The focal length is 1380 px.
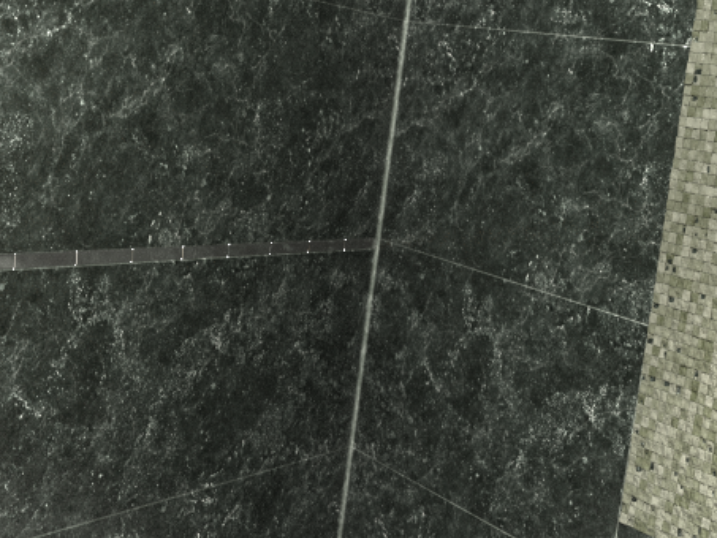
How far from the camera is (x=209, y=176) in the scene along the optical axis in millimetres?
2969

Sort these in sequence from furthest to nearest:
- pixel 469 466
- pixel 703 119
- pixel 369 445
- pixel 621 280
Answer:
pixel 369 445, pixel 469 466, pixel 621 280, pixel 703 119

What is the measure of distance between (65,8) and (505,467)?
4.34ft

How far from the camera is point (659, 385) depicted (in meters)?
2.64

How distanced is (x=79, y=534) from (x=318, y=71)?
1.14m

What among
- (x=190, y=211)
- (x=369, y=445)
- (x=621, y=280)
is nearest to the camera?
(x=621, y=280)

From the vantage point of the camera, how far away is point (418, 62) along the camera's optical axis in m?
3.43

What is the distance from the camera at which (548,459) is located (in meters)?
2.93

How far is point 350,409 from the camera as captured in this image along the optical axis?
360 centimetres

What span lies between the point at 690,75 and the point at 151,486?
1.41 meters

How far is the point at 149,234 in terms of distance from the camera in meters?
2.85

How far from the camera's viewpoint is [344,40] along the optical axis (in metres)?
3.28

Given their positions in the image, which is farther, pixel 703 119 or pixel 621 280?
pixel 621 280

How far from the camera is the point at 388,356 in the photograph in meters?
3.50

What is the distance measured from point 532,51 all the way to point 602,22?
0.78 feet

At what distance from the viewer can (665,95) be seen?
8.73 feet

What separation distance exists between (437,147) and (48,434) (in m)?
1.16

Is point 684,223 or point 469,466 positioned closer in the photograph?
point 684,223

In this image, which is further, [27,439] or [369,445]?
[369,445]

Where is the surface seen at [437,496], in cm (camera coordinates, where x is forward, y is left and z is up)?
(329, -19, -54)

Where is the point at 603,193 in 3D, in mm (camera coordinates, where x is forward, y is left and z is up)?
(2810, -503, 156)

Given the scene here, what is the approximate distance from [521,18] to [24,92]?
3.66ft

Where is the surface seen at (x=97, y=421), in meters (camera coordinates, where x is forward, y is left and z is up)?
(2.82, 0.50, -0.30)
